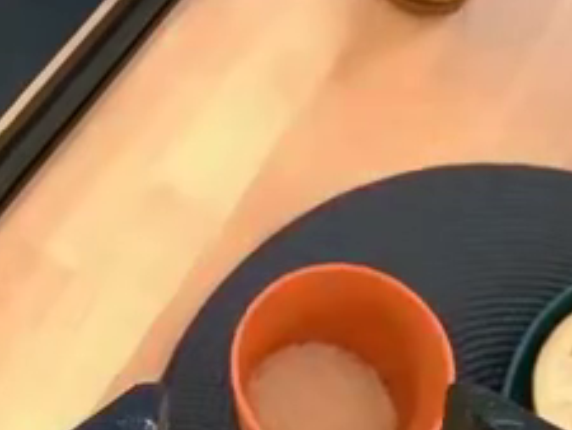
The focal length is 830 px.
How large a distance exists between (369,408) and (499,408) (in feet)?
0.888

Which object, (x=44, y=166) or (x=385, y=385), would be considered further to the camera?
(x=44, y=166)

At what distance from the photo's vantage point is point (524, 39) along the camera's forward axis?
1.683 ft

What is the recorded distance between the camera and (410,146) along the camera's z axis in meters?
0.468

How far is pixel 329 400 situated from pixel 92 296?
13.0 centimetres

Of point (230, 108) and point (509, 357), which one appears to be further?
point (230, 108)

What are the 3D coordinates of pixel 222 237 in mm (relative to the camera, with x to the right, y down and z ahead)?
(-34, 12, 428)

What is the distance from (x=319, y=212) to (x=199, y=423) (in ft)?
0.421

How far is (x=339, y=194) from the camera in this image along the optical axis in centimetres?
44.4

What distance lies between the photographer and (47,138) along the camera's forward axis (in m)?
0.436

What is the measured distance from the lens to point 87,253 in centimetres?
41.5

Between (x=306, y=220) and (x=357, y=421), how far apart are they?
11.7cm

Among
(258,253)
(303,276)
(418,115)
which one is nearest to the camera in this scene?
(303,276)

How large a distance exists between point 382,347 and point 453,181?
0.140 metres

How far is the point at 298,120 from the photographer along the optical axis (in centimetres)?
46.8

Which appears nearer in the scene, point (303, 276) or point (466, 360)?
point (303, 276)

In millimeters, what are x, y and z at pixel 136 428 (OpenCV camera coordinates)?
(-16, 23, 87)

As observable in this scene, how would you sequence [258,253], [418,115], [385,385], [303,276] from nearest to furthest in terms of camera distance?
1. [303,276]
2. [385,385]
3. [258,253]
4. [418,115]

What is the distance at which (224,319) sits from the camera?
1.323ft

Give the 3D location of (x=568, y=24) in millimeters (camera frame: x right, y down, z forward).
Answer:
(171, -115, 522)

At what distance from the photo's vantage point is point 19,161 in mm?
425

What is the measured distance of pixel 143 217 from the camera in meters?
0.428

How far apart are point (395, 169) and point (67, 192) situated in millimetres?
178
